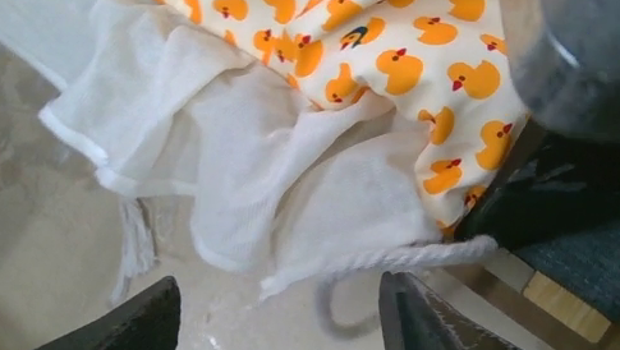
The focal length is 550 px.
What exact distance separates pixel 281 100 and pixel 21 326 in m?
0.252

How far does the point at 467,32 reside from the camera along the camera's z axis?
16.7 centimetres

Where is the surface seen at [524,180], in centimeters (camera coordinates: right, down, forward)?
(6.5, 0.2, 16.6)

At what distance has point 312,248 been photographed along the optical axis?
0.205 m

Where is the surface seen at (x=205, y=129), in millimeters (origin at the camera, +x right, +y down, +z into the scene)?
(-43, -18, 228)

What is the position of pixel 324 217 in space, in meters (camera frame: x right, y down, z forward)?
(0.005, 0.016, 0.203)

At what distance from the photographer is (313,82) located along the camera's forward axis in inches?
7.88

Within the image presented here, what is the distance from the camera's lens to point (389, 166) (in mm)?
190

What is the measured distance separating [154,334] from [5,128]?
1.040 ft

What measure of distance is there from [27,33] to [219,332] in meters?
0.185

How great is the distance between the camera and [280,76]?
217 millimetres

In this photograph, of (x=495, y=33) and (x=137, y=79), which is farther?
(x=137, y=79)

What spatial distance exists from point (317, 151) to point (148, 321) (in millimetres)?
96

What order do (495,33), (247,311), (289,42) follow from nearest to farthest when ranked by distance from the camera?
(495,33), (289,42), (247,311)

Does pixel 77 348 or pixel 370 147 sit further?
pixel 370 147

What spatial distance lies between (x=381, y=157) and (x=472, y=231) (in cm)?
4.1

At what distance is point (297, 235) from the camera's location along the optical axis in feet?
0.685

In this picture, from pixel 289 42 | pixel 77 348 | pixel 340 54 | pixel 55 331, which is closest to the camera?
pixel 77 348

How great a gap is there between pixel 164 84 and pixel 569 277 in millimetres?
172

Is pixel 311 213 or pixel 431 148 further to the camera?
pixel 311 213

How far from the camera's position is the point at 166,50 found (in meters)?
0.229

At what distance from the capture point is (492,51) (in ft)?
0.539

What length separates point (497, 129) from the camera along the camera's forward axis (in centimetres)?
17.5
